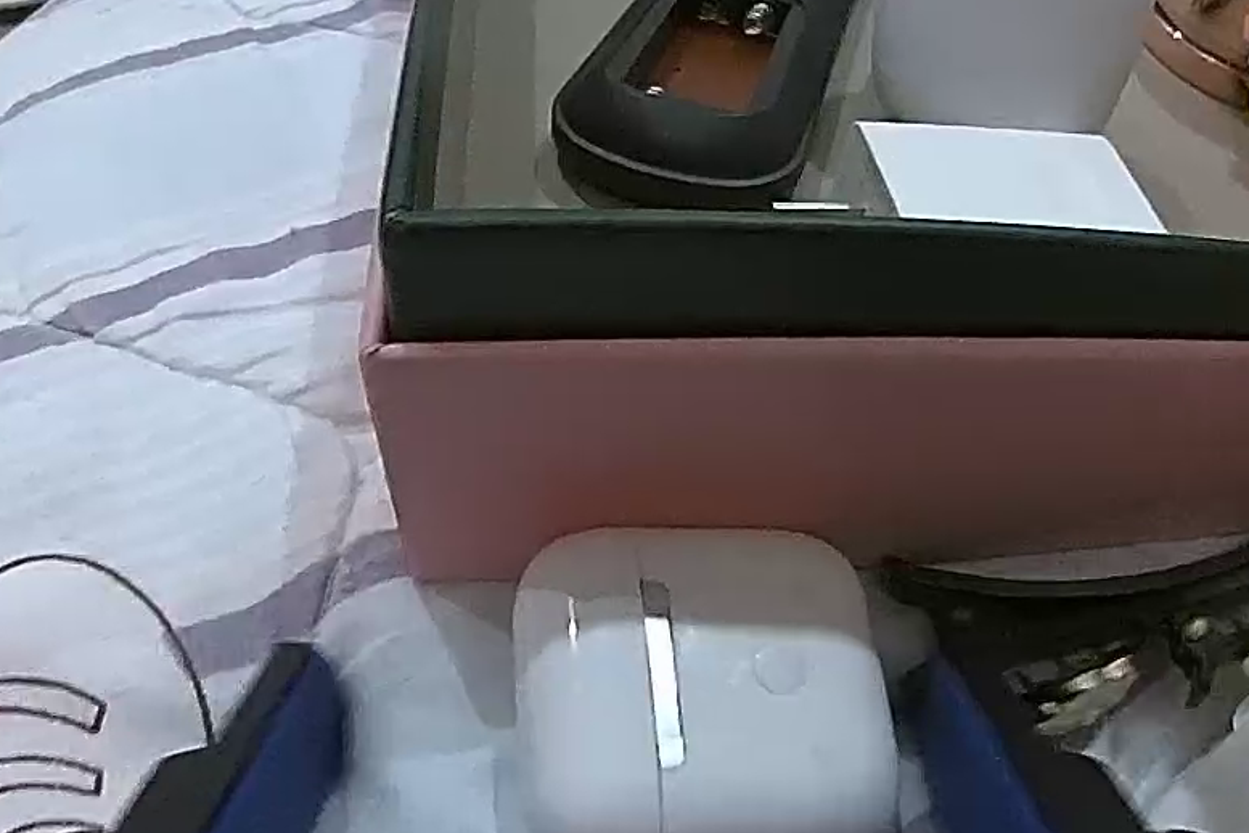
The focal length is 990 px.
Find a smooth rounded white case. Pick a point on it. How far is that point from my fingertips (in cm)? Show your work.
Where the fingertips would meet: pixel (619, 658), depth ≈ 13.1 cm
Smooth rounded white case: pixel (703, 689), depth ≈ 9.7 cm
Ahead = object depth − fingertip depth = 9.7 − 13.1 = -3.4 cm
Right of the fingertips ≈ 0.8 cm
Down from the fingertips ≈ -0.6 cm
Total distance = √(ahead² + right² + down²) = √((-3.4)² + 0.8² + (-0.6)²) = 3.5 cm
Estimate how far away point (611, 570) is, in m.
0.108
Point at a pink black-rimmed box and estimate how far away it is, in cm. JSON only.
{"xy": [881, 383], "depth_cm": 9.8}
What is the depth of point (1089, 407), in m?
0.103
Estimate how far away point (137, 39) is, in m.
0.193
